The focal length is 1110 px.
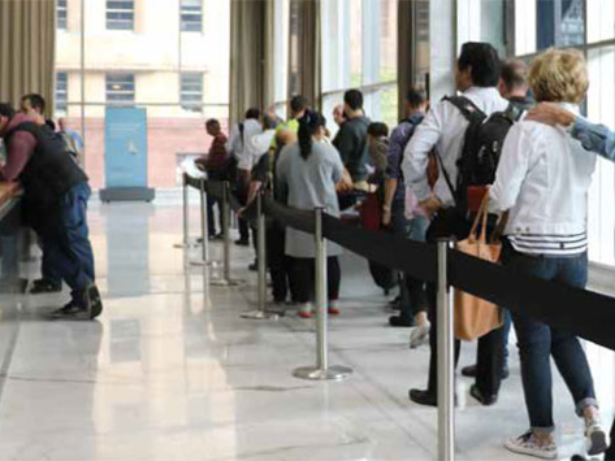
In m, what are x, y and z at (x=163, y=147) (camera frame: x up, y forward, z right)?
(1.88, 25.06, -3.26)

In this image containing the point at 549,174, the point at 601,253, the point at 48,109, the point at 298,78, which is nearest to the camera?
the point at 549,174

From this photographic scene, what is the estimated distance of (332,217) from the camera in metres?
5.62

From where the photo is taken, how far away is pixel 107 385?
553cm

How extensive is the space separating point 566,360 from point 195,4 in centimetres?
2090

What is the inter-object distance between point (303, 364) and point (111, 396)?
3.90 feet

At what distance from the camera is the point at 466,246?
4286 millimetres

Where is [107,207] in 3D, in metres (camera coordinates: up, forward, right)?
(0.43, 20.53, -3.70)

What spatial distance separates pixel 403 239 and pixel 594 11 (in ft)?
13.3

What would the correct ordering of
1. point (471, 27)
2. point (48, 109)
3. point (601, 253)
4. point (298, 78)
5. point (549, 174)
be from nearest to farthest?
point (549, 174) < point (601, 253) < point (471, 27) < point (298, 78) < point (48, 109)

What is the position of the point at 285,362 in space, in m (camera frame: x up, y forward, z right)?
(-0.73, 6.06, -0.12)

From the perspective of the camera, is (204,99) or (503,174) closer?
(503,174)

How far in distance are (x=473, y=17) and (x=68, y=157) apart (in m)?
3.79

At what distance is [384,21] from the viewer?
14481 millimetres

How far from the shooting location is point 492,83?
499 centimetres

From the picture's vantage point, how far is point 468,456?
13.7 feet

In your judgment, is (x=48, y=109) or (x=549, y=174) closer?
(x=549, y=174)

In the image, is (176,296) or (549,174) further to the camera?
(176,296)

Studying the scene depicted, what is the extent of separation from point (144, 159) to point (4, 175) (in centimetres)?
1439

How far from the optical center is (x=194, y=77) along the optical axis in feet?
79.5

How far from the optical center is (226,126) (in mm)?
23335

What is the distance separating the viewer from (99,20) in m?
23.6

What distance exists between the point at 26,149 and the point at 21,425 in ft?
10.2
